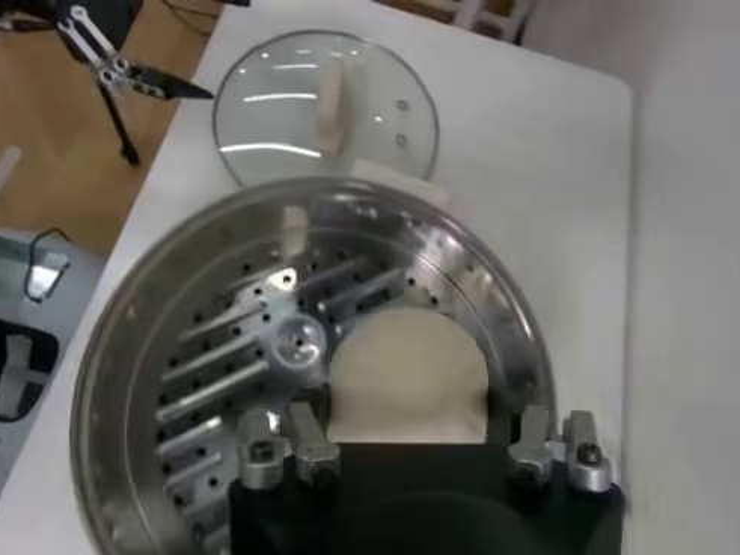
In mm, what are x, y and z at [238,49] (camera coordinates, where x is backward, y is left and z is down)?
(-650, 171, -299)

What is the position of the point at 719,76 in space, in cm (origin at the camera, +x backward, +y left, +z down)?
(-54.2, -39.6, -22.7)

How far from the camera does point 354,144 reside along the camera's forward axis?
613mm

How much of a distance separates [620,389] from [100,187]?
1356mm

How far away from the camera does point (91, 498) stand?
27.7 centimetres

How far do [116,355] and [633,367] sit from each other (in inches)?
21.02

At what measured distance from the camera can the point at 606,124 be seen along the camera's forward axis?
27.17 inches

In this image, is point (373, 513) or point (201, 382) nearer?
point (373, 513)

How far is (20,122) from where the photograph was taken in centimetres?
140.6

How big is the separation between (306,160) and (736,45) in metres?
0.497

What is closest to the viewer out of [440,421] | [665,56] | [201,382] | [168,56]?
[440,421]

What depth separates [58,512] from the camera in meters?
0.457

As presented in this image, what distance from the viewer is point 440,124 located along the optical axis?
25.61 inches

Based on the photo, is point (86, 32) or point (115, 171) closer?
point (86, 32)

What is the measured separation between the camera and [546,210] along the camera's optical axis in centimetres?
62.9

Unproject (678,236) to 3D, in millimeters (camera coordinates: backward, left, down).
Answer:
(-547, -351, -47)

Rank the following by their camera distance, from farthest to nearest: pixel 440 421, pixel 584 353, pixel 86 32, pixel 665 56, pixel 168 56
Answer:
1. pixel 168 56
2. pixel 665 56
3. pixel 584 353
4. pixel 86 32
5. pixel 440 421

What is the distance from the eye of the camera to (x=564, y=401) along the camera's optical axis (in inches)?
21.46

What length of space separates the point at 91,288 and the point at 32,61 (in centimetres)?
88.9

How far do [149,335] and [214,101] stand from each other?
14.31 inches

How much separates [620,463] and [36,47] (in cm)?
182.0

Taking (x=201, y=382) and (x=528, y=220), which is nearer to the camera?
(x=201, y=382)

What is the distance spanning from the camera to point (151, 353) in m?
0.363
